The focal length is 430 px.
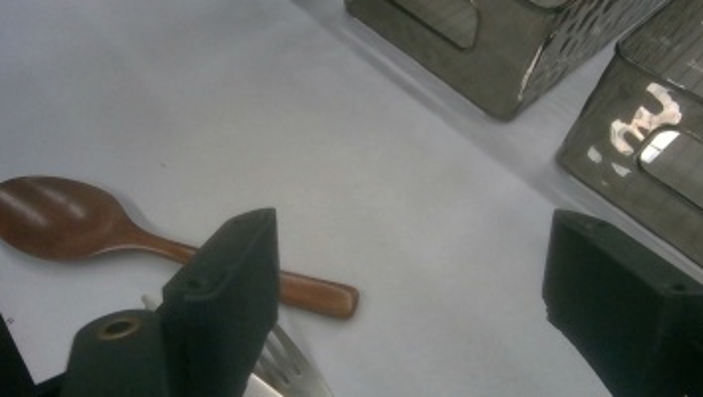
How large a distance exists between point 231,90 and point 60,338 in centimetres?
16.1

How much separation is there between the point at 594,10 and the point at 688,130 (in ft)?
0.301

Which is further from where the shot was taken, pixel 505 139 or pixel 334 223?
pixel 505 139

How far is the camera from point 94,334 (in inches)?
2.55

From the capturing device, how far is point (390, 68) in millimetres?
283

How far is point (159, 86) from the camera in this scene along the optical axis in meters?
0.276

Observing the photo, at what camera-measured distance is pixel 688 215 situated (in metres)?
0.191

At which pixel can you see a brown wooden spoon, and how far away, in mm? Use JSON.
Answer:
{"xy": [72, 223], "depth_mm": 206}

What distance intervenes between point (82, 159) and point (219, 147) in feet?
0.247

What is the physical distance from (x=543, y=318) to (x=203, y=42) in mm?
269

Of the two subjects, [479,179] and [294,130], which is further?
[294,130]

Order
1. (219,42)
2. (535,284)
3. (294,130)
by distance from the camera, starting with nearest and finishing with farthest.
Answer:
(535,284) < (294,130) < (219,42)

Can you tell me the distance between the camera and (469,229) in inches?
8.65

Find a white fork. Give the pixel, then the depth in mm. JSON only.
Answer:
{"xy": [294, 372], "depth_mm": 182}

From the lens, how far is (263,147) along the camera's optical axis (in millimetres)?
249

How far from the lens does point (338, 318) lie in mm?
195

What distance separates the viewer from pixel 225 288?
0.069 meters

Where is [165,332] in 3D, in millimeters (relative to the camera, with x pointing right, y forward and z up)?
(-29, 67, -21)

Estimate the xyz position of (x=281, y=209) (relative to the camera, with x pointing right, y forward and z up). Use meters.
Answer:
(-0.036, 0.228, -0.006)
